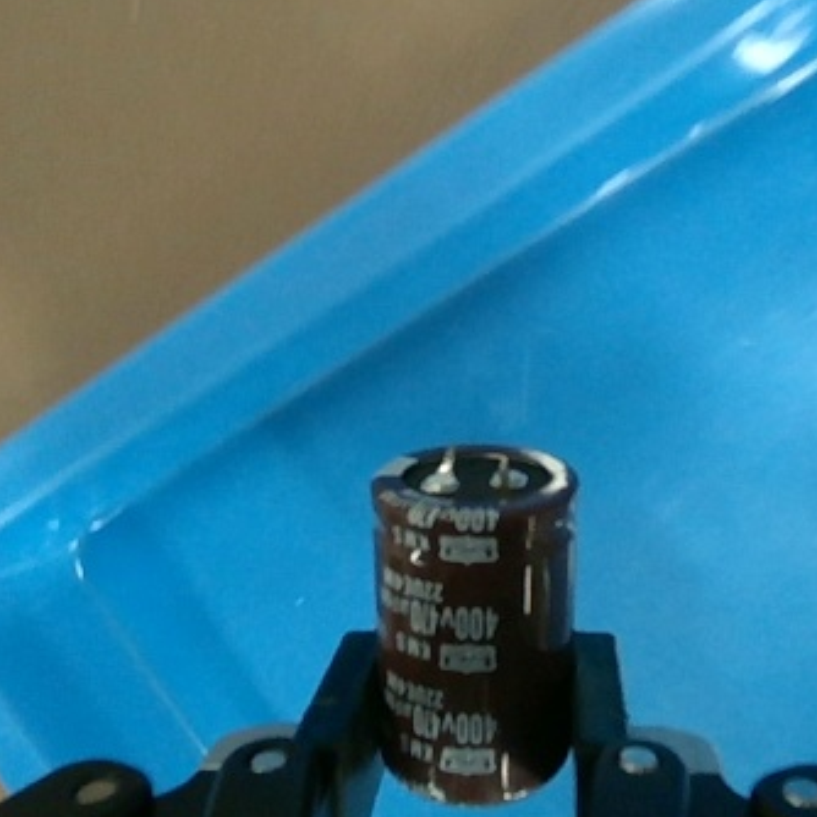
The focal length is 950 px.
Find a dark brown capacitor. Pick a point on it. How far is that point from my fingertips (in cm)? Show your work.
Where the fingertips would meet: at (476, 721), depth ≈ 16.4 cm
Dark brown capacitor: at (468, 610), depth ≈ 12.4 cm
Forward = object depth - fingertip depth = 12.4 - 16.4 = -4.0 cm
Right of the fingertips ≈ 0.1 cm
Down from the fingertips ≈ -3.0 cm
Distance = √(forward² + right² + down²) = √((-4.0)² + 0.1² + (-3.0)²) = 5.0 cm
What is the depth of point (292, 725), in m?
0.131
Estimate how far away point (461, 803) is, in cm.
13.2
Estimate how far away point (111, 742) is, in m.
0.219
